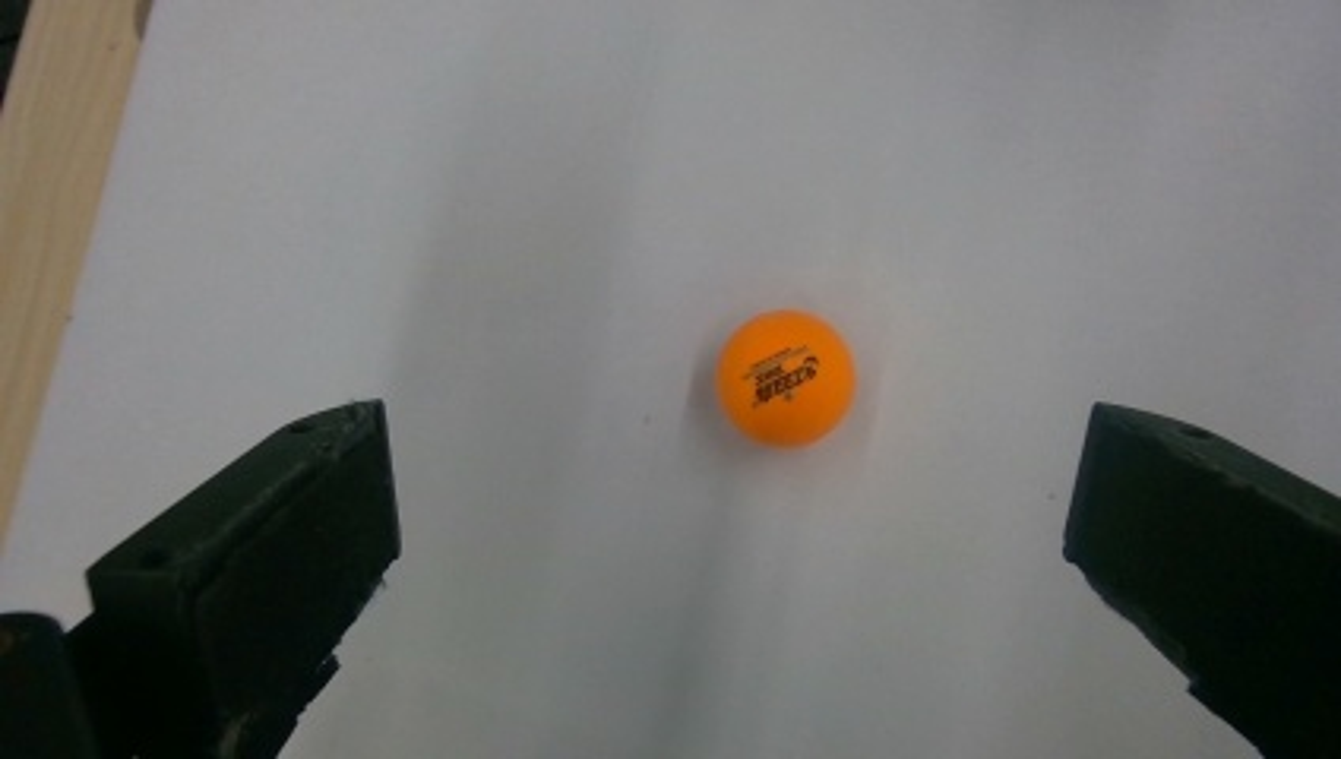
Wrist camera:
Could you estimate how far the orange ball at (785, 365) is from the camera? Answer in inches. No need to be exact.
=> The depth is 7 inches.
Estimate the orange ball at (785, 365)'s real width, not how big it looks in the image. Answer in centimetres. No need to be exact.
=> The orange ball at (785, 365): about 4 centimetres.
